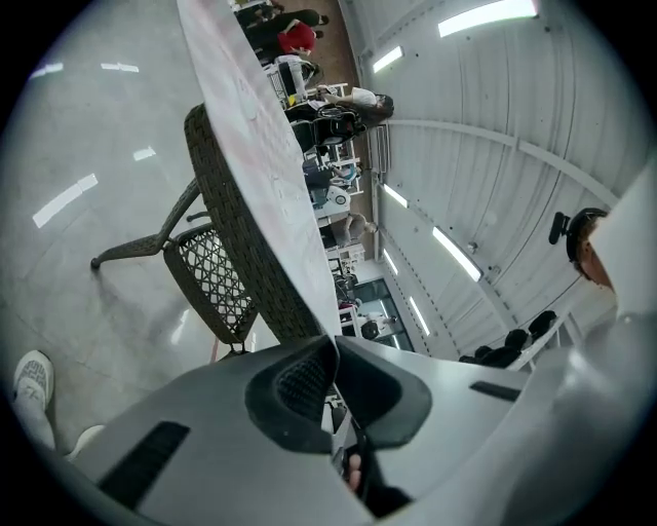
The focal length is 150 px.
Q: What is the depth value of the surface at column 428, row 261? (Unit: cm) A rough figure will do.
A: 366
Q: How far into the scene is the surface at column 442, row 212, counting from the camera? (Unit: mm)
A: 2645
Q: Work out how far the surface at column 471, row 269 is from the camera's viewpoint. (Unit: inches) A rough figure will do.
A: 72
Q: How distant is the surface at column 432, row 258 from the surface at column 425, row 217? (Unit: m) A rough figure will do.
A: 1.02
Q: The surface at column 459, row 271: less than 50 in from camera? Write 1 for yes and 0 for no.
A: 0
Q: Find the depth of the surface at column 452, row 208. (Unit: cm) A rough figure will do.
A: 235
